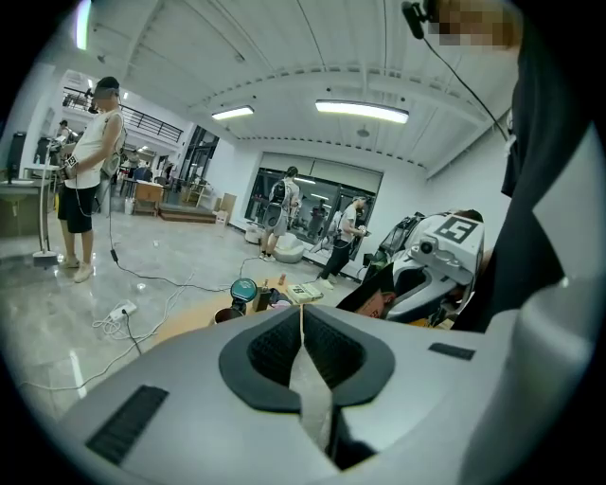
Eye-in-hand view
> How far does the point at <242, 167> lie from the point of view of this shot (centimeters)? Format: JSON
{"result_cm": 397.3}
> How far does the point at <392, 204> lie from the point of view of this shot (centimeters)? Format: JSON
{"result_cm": 274.6}
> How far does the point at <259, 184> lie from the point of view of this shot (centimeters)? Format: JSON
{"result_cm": 414.7}
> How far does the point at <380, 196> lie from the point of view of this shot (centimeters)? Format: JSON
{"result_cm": 283.2}
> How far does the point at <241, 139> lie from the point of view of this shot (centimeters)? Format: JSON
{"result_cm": 391.1}
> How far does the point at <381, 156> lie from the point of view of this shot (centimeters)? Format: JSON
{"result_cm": 269.6}
